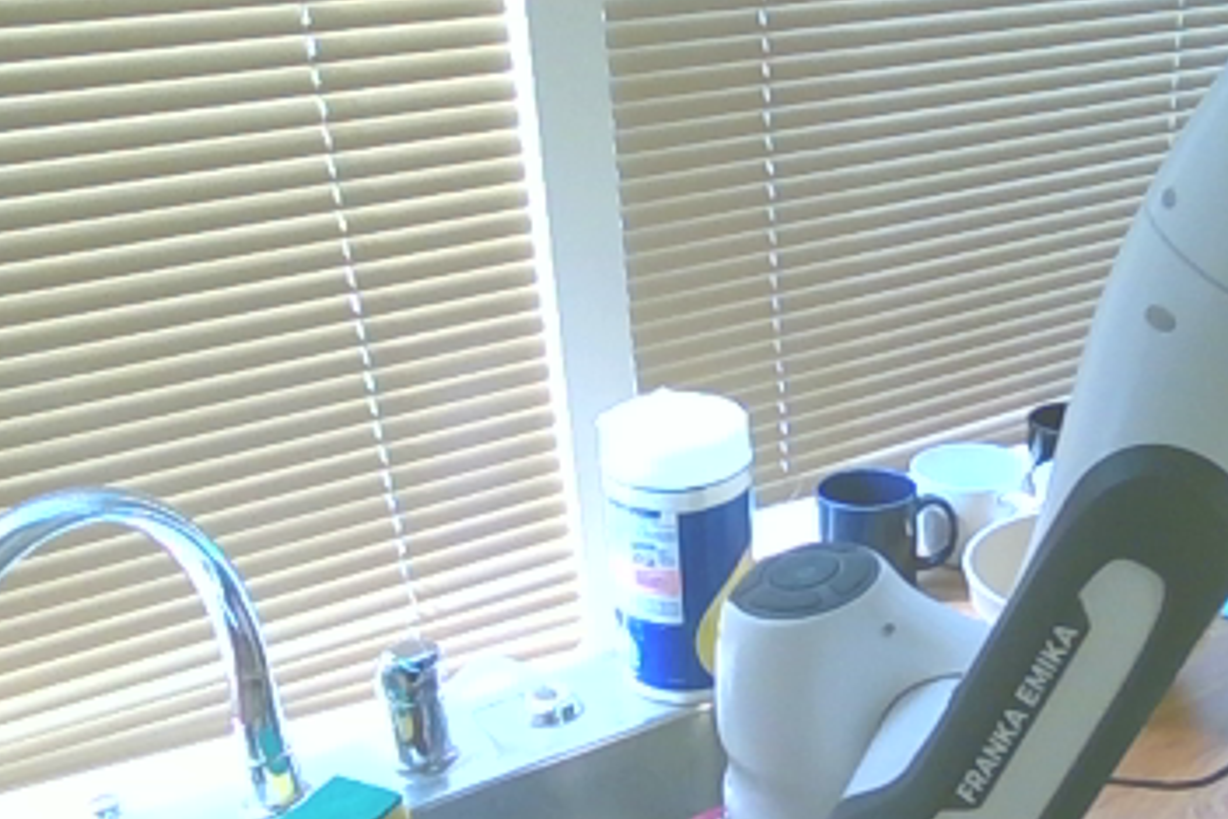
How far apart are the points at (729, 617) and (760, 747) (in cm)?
6.1
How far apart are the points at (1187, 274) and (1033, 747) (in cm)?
16.9
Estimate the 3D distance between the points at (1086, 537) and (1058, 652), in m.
0.042
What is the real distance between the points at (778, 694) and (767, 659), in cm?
1.7
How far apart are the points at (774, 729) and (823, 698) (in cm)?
2.9
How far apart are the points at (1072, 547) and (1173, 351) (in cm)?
7.2
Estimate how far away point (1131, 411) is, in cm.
45.7
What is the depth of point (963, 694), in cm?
49.1
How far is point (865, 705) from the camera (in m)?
0.612
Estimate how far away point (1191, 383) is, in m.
0.448
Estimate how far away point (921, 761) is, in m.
0.506
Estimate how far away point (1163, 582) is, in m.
0.449
